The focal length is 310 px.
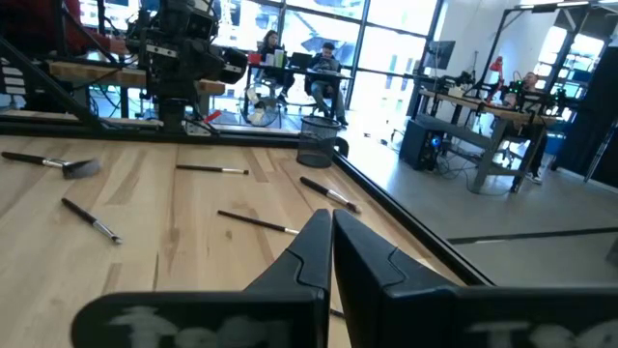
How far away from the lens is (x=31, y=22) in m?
1.444

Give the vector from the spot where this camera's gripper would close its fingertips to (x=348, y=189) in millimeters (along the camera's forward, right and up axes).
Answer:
(497, 68, -19)

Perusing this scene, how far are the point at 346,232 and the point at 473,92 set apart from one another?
4164 millimetres

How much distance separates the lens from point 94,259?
0.329 metres

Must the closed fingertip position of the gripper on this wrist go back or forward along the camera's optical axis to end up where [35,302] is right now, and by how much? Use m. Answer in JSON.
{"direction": "forward", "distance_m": 0.162}

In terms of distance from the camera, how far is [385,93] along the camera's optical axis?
4.959m

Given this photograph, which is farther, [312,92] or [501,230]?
[312,92]

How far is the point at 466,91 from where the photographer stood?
3.557 metres

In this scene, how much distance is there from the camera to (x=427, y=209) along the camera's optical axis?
8.421 ft

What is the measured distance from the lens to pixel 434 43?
393.4 cm

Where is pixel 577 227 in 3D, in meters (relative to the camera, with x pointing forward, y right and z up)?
(2.681, 2.336, -0.493)

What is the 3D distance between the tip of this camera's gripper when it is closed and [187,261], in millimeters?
292

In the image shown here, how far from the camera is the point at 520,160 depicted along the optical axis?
3.357 m

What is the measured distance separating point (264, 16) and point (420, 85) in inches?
90.01

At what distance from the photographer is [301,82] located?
4.474 metres

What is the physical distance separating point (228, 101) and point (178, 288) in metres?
3.764

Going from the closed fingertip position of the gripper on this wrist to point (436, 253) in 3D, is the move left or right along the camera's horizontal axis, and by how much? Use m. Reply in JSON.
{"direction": "right", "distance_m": 0.173}

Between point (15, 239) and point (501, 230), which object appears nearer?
point (15, 239)

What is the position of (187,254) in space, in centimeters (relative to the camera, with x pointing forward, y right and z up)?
(36.1, -13.7, -9.7)

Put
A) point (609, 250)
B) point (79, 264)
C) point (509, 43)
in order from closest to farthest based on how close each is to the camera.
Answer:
point (79, 264) → point (609, 250) → point (509, 43)

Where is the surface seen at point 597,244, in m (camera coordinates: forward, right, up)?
(2.438, 2.274, -0.577)

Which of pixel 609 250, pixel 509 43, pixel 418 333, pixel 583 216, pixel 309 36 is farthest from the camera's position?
pixel 309 36

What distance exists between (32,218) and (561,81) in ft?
16.112

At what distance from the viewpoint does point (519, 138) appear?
10.297 feet

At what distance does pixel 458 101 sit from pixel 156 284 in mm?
3528
